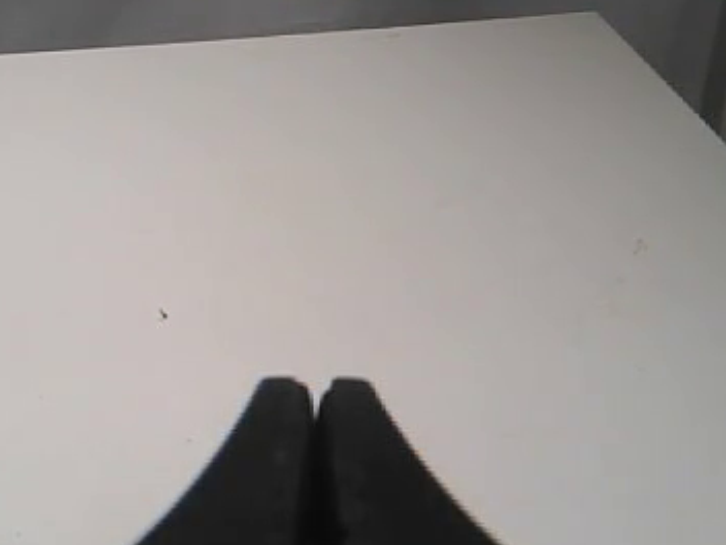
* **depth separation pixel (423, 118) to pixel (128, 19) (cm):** 30.8
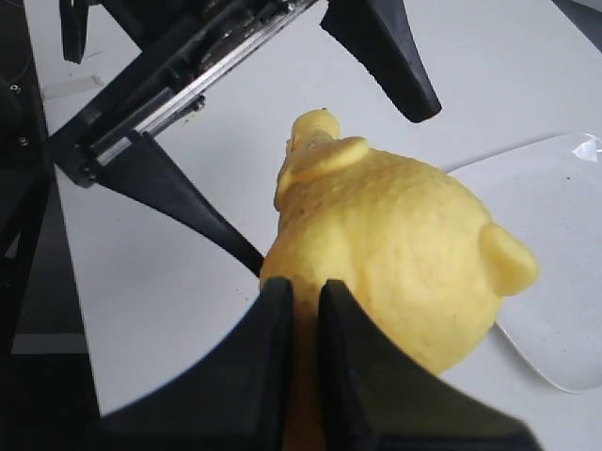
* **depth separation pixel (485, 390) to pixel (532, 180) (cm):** 10.3
